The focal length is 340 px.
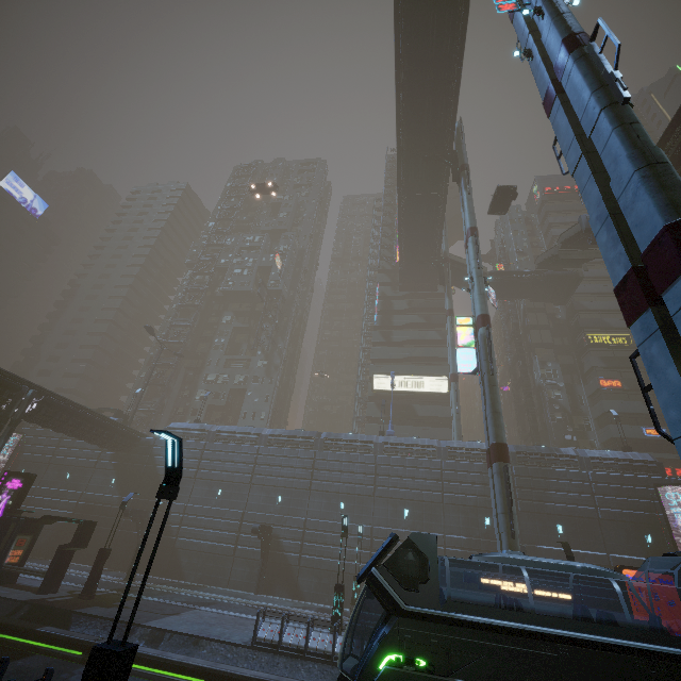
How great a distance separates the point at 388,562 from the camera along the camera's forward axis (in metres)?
8.41

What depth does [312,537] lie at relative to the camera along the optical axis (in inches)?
1171

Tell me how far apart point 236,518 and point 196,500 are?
483cm

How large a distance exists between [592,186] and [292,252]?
200ft

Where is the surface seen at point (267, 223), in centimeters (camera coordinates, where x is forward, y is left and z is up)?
(7419, 1588, 2539)

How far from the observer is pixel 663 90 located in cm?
6925

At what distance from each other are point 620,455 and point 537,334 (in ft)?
72.3

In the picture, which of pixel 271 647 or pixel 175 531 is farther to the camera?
pixel 175 531

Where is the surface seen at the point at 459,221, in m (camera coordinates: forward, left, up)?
(73.50, -25.61, 25.61)

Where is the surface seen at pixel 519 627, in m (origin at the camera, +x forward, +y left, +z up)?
(6.83, -3.60, -5.75)

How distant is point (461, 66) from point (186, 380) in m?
55.7

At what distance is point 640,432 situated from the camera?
38.6 m

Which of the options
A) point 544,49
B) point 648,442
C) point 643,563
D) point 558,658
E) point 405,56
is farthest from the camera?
point 648,442

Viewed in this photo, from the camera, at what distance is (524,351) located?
161 feet

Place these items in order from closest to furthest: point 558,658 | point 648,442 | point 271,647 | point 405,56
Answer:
point 558,658, point 271,647, point 405,56, point 648,442

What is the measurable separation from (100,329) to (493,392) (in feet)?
241

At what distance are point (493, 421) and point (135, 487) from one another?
115ft

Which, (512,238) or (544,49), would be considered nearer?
(544,49)

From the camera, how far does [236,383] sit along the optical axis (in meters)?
56.0

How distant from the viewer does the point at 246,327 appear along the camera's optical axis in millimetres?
61969

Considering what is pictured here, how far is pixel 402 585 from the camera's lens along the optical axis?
26.6 ft

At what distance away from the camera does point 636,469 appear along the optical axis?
1144 inches

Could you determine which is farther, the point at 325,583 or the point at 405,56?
the point at 405,56
